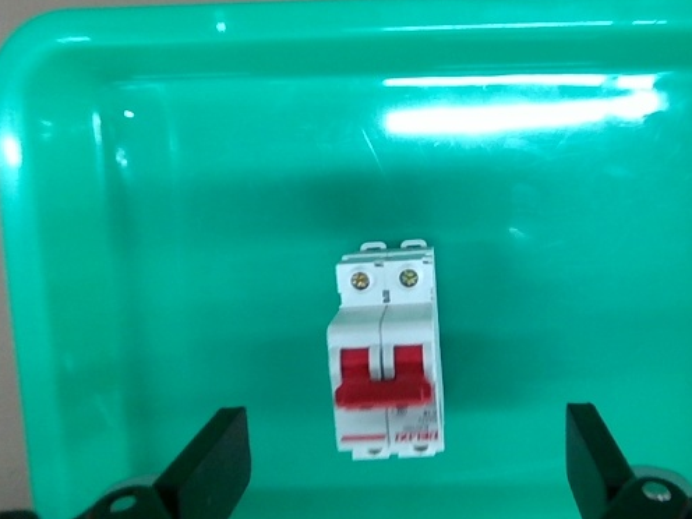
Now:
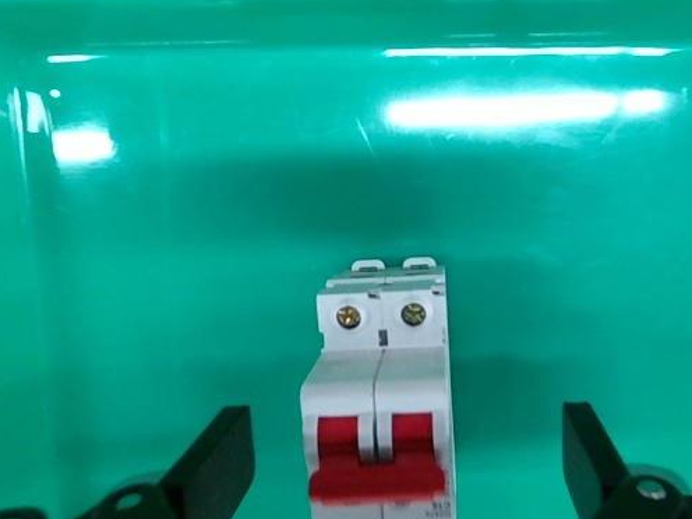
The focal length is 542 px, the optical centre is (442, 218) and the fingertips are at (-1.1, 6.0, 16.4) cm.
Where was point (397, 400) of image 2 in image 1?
[397, 335]
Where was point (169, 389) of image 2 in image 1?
[216, 352]
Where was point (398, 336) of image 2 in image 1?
[397, 295]
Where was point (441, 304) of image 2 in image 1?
[430, 270]
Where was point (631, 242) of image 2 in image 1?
[581, 226]
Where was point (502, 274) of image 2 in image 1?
[479, 253]
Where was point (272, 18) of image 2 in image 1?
[298, 55]
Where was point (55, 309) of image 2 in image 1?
[123, 286]
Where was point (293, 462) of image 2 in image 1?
[315, 403]
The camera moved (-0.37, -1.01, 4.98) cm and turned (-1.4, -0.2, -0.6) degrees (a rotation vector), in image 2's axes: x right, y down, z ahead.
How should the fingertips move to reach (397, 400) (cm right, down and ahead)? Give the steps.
Same point in image 1: (397, 335)
Lens distortion: small
Corrected for the turn = (397, 335) rotated by (1.4, 0.2, 0.6) degrees = (398, 321)
Disparity in y = 321 − 400 = -79 px
Pixels from centre = 321 − 218 = 103 px
Depth = (focal length × move down − pixels from centre × move ahead) ÷ disparity = (542 × (-1.01) − 103 × 4.98) ÷ (-79) = (-547.42 − 512.94) ÷ (-79) = -1060.36 ÷ (-79) = 13.4 cm
Right of the camera = (x − centre x) × depth ÷ focal length = (397 − 442) × 13.4 ÷ 542 = -1.1 cm
Down from the camera = (y − centre y) × depth ÷ focal length = (400 − 218) × 13.4 ÷ 542 = 4.5 cm
From the fingertips = (right, down, depth) − fingertips = (-1.1, 4.5, 13.4) − (-1.1, 6.0, 16.4) = (0.0, -1.5, -3.0) cm
Is that point where the fingertips would close? maybe
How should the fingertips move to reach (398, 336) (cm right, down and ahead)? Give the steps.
Same point in image 1: (397, 295)
Lens distortion: small
Corrected for the turn = (397, 295) rotated by (1.4, 0.2, 0.6) degrees = (398, 281)
Disparity in y = 281 − 336 = -55 px
Pixels from centre = 281 − 218 = 63 px
Depth = (focal length × move down − pixels from centre × move ahead) ÷ disparity = (542 × (-1.01) − 63 × 4.98) ÷ (-55) = (-547.42 − 313.74) ÷ (-55) = -861.16 ÷ (-55) = 15.7 cm
Right of the camera = (x − centre x) × depth ÷ focal length = (398 − 442) × 15.7 ÷ 542 = -1.3 cm
Down from the camera = (y − centre y) × depth ÷ focal length = (336 − 218) × 15.7 ÷ 542 = 3.4 cm
From the fingertips = (right, down, depth) − fingertips = (-1.3, 3.4, 15.7) − (-1.1, 6.0, 16.4) = (-0.2, -2.6, -0.7) cm
Is that point where the fingertips would close? no
